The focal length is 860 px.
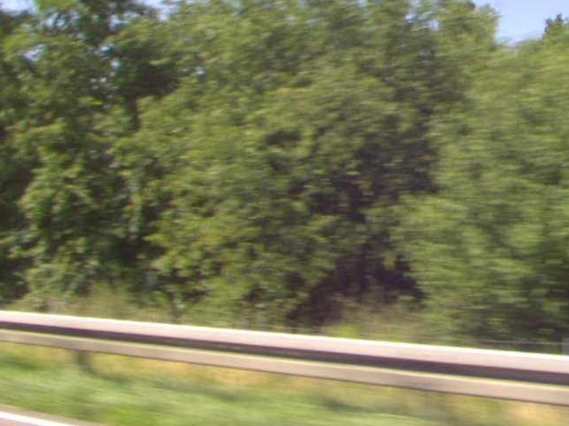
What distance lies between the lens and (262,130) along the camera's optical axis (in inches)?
753

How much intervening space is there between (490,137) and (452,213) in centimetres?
153

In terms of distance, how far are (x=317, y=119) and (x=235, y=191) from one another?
7.95ft

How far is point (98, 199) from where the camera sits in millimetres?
23175

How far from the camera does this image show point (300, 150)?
64.1ft

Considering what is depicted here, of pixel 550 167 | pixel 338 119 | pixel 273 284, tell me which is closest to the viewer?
pixel 550 167

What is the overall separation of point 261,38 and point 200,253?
5.19 m

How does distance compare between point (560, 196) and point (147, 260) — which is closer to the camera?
point (560, 196)

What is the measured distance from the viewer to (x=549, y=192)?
14798 millimetres

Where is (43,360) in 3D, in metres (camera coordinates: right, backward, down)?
(-2.57, -9.93, 1.55)

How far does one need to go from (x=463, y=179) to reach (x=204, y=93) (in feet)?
28.1

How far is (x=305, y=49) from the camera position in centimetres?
2062

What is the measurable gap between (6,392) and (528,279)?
8724 millimetres

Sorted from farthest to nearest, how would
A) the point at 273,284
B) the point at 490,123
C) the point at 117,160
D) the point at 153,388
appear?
the point at 117,160, the point at 273,284, the point at 490,123, the point at 153,388

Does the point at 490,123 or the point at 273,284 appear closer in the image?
the point at 490,123

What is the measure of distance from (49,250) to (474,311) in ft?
41.1

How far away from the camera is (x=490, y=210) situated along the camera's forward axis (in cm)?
1535

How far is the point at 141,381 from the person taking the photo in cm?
833

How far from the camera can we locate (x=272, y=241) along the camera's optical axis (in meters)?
22.6

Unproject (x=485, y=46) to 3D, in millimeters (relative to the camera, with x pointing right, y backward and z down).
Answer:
(6186, -25949, -4929)

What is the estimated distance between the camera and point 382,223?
18.6m

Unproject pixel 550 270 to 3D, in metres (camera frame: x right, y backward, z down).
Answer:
(4.45, -13.96, 0.94)

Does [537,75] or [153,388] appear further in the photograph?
[537,75]
